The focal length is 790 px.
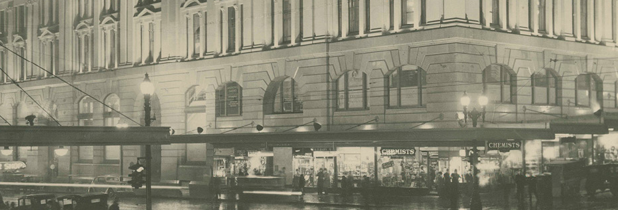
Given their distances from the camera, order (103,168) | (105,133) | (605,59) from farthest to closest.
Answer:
1. (103,168)
2. (605,59)
3. (105,133)

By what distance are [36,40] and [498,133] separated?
44146 millimetres

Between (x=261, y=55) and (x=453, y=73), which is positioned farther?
(x=261, y=55)

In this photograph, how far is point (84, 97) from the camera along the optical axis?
62.0m

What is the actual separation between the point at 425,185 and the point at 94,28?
3143 cm

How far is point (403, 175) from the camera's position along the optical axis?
137 ft

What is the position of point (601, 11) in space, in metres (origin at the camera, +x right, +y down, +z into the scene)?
(17.35, -5.53, 47.05)

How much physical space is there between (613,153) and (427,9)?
1663cm

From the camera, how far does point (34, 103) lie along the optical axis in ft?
219

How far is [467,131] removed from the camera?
121ft

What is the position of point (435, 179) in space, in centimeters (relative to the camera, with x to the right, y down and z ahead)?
(648, 379, 4053)

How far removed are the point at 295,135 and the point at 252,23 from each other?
866 cm

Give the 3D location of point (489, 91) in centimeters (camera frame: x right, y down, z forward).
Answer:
(924, -68, 4069)

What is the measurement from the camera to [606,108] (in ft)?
156

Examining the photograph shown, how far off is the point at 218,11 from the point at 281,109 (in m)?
8.30

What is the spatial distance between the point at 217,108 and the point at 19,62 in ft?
85.5

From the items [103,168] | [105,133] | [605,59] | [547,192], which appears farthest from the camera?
[103,168]

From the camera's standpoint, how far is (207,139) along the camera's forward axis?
49441 millimetres

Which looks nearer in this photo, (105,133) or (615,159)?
(105,133)

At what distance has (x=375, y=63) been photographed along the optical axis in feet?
139

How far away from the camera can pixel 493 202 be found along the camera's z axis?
122ft

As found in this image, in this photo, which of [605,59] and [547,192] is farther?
[605,59]

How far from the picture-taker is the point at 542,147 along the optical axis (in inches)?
1693
